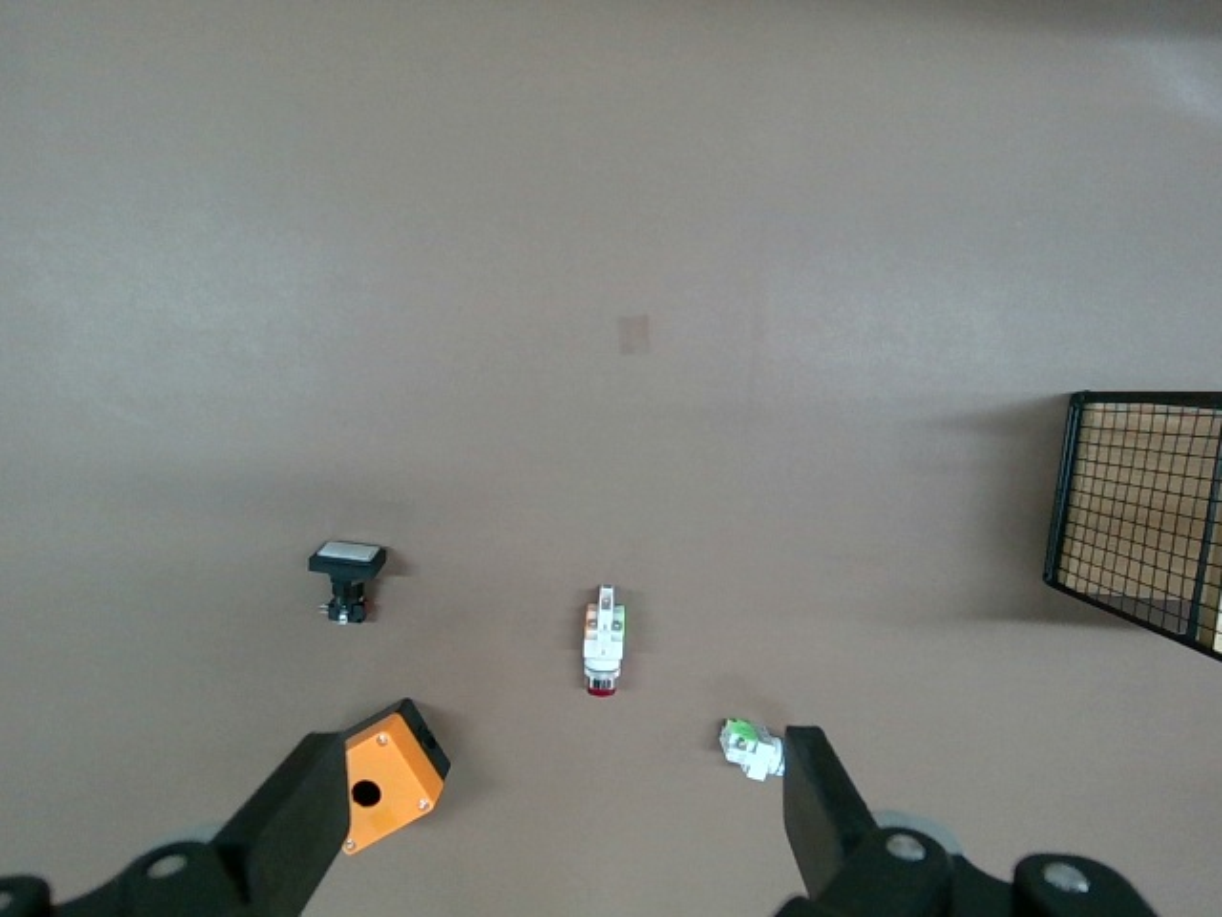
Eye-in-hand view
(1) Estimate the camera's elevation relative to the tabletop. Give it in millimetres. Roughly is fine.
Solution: roughly 581 mm
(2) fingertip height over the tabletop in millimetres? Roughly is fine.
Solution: roughly 424 mm
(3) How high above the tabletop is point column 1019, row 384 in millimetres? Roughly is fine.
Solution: roughly 0 mm
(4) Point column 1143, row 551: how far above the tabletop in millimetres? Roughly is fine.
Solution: roughly 63 mm
